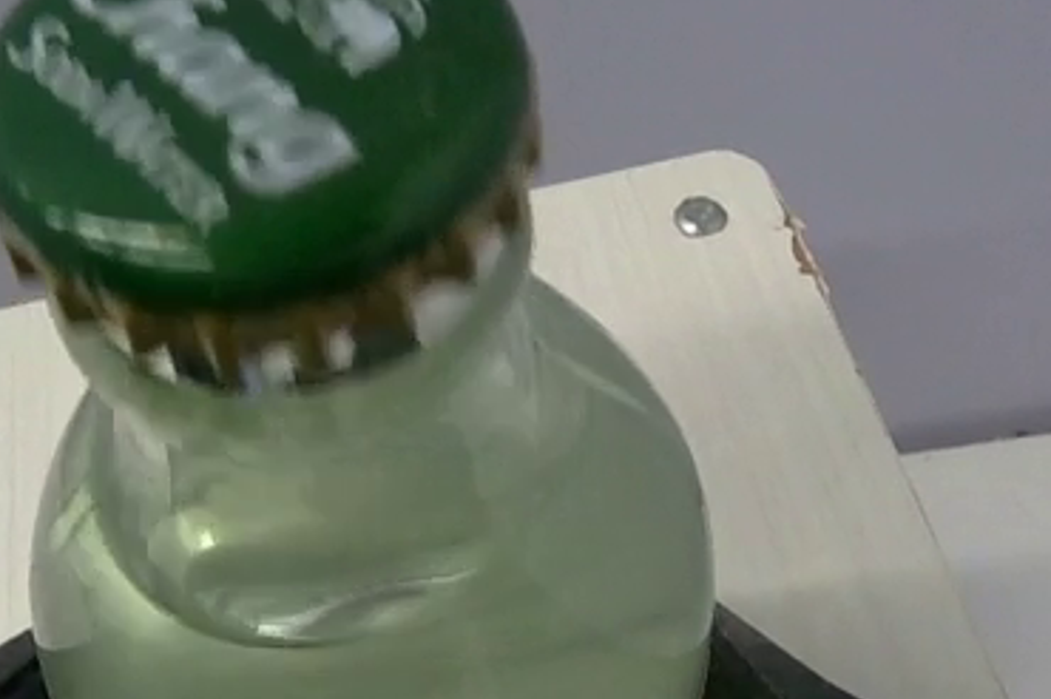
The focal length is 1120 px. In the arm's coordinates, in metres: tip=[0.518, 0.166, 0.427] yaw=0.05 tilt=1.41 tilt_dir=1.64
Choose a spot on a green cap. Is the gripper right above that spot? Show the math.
Green cap: pixel (259, 95)
Spot straight below the gripper: (403, 610)
Offset right in the picture ≈ 0.008 m (measured parallel to the ground, though from here the point appears left of the landing spot)
Offset up in the picture ≈ -0.010 m (measured parallel to the ground, though from here the point appears above the landing spot)
Picture right, in the arm's axes = (cos(yaw), sin(yaw)) = (cos(0.05), sin(0.05)) = (0.999, 0.050)
Picture up, in the arm's axes = (-sin(yaw), cos(yaw)) = (-0.050, 0.999)
Move = offset right × picture right + offset up × picture up = 0.008 × (0.999, 0.050) + (-0.010) × (-0.050, 0.999) = (0.008, -0.010) m
New position = tip + move = (0.518, 0.166) + (0.008, -0.010) = (0.526, 0.156) m
Distance to move = √(0.008² + (-0.010)²) = 0.013 m
Lined up (within 0.02 m)? 0.013 < 0.02, so yes
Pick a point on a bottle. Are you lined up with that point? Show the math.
Bottle: pixel (373, 575)
Spot straight below the gripper: (403, 610)
Offset right in the picture ≈ 0.009 m (measured parallel to the ground, though from here the point appears left of the landing spot)
Offset up in the picture ≈ -0.023 m (measured parallel to the ground, though from here the point appears above the landing spot)
Picture right, in the arm's axes = (cos(yaw), sin(yaw)) = (cos(0.05), sin(0.05)) = (0.999, 0.050)
Picture up, in the arm's axes = (-sin(yaw), cos(yaw)) = (-0.050, 0.999)
Move = offset right × picture right + offset up × picture up = 0.009 × (0.999, 0.050) + (-0.023) × (-0.050, 0.999) = (0.010, -0.023) m
New position = tip + move = (0.518, 0.166) + (0.010, -0.023) = (0.528, 0.143) m
Distance to move = √(0.010² + (-0.023)²) = 0.025 m
Lined up (within 0.02 m)? 0.025 ≥ 0.02, so no
